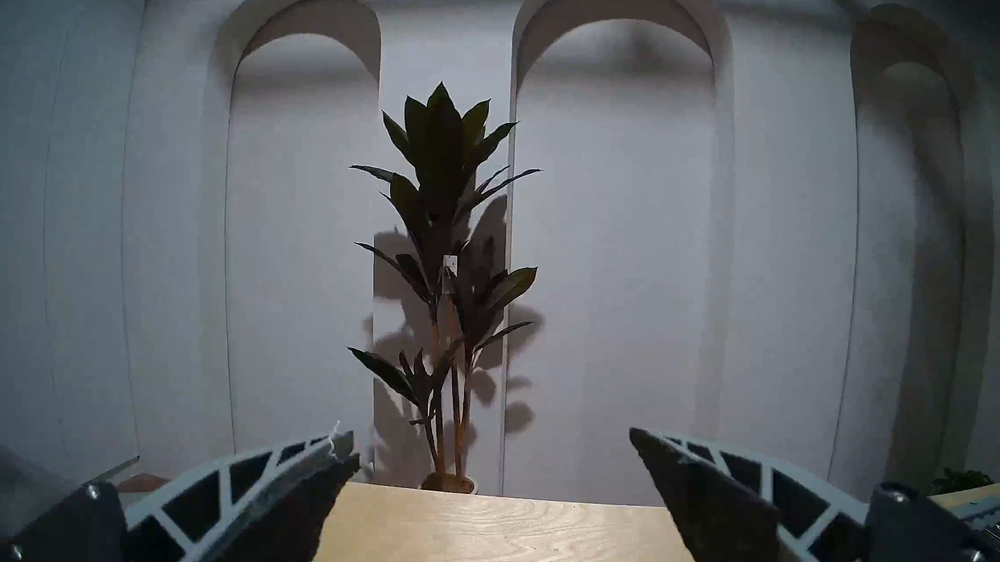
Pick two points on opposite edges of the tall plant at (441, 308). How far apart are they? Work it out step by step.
Real size ≈ 122.0 cm
Opposite edges: (436, 473), (448, 92)
Apparent size = √((448 − 436)² + (473 − 92)²) = 381 px
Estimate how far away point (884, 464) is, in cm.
162.2
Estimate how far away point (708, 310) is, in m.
1.622
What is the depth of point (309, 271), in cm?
177.1
